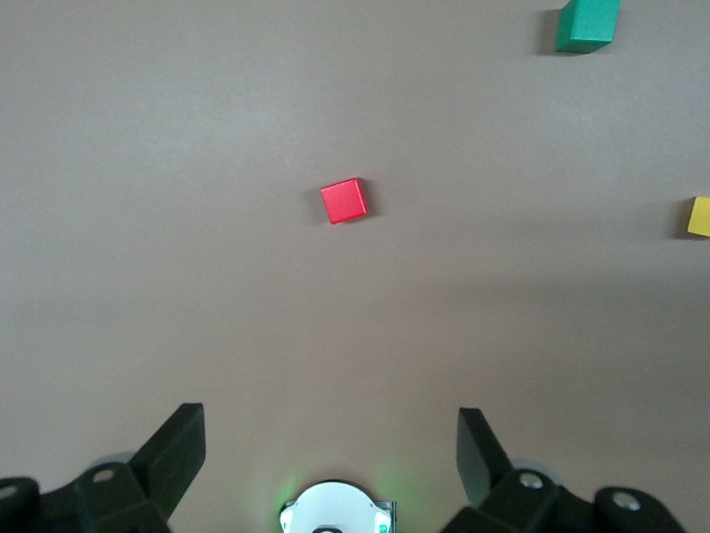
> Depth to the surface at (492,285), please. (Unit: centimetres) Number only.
63.1
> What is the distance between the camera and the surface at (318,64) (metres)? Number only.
0.570
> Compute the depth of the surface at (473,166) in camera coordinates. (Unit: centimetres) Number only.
59.2
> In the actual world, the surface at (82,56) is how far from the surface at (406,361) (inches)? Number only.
24.9
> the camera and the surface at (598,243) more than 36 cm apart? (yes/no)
yes
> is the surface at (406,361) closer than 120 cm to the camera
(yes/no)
yes
